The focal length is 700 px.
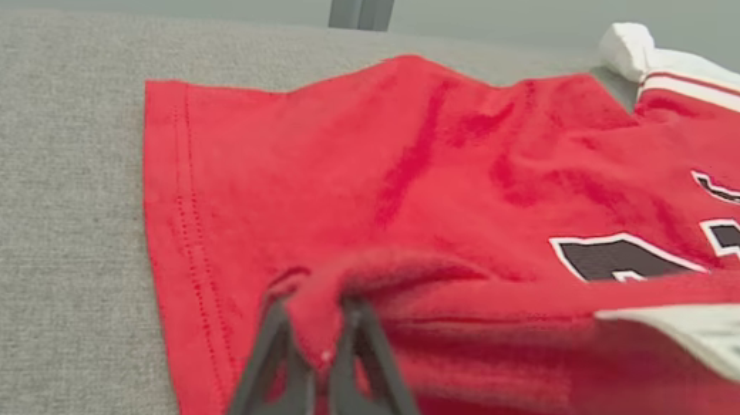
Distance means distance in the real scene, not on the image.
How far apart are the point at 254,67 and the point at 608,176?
174 millimetres

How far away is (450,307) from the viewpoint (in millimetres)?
112

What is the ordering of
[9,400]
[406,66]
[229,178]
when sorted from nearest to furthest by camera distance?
[9,400] → [229,178] → [406,66]

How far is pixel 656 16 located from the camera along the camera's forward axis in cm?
85.4

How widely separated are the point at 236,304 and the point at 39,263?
65 mm

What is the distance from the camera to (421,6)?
786mm

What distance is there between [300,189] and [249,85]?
3.92 inches

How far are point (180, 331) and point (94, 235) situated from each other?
0.178ft

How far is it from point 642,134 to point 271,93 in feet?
0.53

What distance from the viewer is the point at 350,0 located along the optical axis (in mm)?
746

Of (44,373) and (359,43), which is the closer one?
(44,373)

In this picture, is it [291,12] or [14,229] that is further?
[291,12]

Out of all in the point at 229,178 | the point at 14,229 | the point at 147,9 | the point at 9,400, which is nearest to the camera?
the point at 9,400

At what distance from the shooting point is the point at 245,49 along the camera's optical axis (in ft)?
1.22

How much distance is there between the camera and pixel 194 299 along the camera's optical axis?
20.1 centimetres

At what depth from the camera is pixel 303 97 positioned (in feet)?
0.96

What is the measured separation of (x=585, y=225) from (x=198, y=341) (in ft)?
0.51

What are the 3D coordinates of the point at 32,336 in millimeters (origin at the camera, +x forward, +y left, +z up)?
(185, 94, -36)

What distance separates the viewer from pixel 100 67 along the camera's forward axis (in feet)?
1.05

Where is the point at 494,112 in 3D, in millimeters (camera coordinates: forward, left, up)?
(305, -53, 40)

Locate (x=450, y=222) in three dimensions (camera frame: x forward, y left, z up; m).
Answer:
(0.253, -0.029, -0.005)

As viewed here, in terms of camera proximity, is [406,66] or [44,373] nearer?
[44,373]

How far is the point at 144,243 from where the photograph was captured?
0.732 ft
